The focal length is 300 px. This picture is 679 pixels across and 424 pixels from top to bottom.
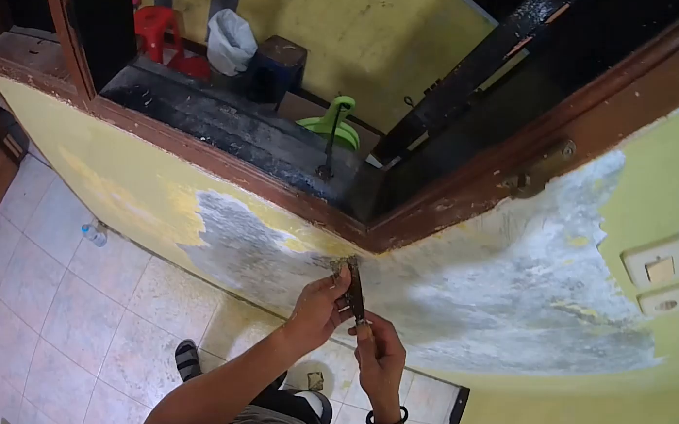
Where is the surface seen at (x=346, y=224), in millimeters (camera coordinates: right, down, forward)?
(9, 15, 355)

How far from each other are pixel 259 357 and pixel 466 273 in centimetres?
28.5

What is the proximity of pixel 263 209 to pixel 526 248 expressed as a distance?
314 mm

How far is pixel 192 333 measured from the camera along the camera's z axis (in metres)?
1.13

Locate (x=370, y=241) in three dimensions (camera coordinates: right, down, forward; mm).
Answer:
(38, 36, 365)

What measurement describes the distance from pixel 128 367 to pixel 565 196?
152.2 cm

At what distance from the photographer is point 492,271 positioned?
304mm

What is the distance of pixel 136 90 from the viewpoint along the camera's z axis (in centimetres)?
28.8

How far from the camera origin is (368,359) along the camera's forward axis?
375mm

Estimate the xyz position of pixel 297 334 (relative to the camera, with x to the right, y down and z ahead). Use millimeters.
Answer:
(-55, 165, 379)

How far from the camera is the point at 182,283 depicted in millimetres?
1204

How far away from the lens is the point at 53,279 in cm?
89.9

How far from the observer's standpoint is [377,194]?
0.37 metres

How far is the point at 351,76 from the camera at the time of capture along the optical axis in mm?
1646

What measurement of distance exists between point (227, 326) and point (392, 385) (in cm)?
109.2

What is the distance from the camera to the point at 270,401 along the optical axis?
4.033 feet
